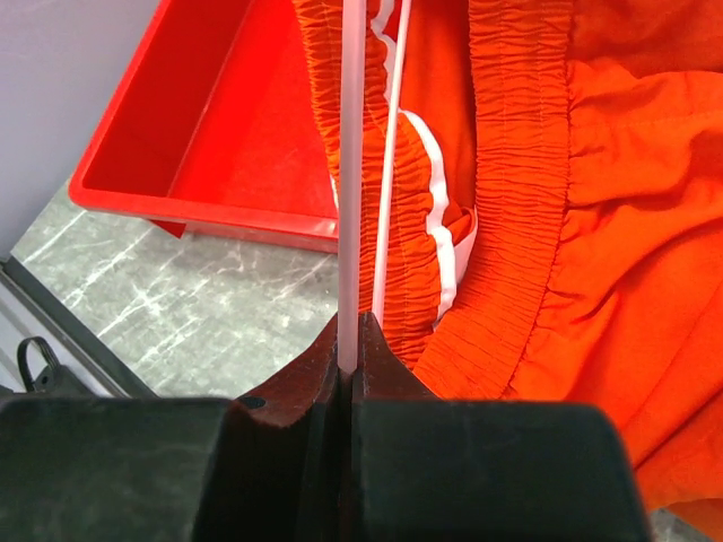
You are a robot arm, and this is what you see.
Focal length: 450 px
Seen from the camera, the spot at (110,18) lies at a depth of 0.47m.
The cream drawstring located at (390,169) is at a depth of 0.21m.
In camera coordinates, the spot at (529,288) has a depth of 0.24m.
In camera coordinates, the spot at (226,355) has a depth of 0.34m.
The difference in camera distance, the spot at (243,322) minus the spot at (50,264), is -0.09m.
